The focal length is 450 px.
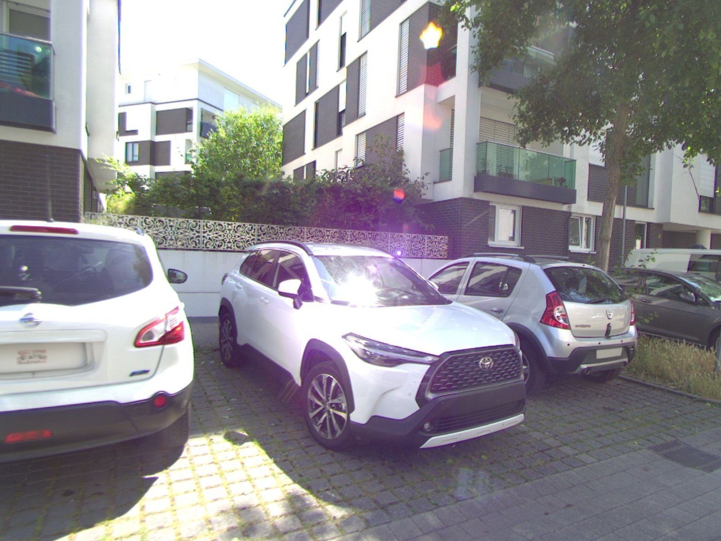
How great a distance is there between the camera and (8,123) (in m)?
7.96

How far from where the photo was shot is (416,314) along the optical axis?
12.4 ft

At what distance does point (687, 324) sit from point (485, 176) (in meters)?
6.25

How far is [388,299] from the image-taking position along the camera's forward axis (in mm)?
3999

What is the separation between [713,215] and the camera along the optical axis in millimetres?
18299

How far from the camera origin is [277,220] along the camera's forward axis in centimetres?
1069

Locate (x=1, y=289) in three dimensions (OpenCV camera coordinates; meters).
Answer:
(-1.93, 0.10, 2.51)

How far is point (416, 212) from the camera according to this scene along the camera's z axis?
47.2 ft

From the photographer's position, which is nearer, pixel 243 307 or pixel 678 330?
pixel 243 307

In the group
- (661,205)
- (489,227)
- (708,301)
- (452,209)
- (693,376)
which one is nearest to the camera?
(693,376)

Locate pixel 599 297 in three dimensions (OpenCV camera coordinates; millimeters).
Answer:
(2724, 292, 5067)

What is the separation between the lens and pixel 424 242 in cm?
1421

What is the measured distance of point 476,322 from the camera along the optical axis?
12.4 feet

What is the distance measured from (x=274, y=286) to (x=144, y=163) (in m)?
46.2

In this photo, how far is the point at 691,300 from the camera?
25.4 feet

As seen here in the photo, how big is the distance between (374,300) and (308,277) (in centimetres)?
66

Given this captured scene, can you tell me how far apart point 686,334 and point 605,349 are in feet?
12.8

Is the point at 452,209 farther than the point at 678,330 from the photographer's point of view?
Yes

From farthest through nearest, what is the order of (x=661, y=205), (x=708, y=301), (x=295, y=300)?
(x=661, y=205)
(x=708, y=301)
(x=295, y=300)

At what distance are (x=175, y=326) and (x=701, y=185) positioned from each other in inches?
848

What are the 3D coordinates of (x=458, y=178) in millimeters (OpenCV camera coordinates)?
(2766, -2485, 12675)

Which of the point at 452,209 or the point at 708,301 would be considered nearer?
the point at 708,301

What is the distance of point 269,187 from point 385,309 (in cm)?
714
